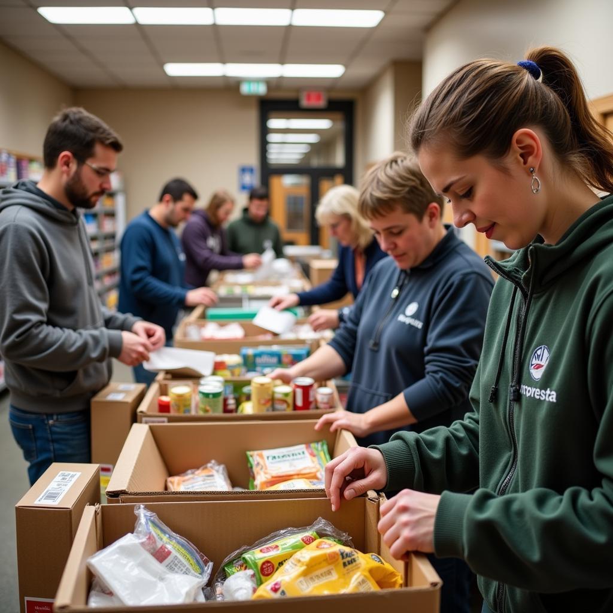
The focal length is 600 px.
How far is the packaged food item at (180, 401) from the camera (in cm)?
193.2
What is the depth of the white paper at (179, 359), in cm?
241.8
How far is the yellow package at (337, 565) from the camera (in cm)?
106.8
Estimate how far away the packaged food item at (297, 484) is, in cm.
156.8
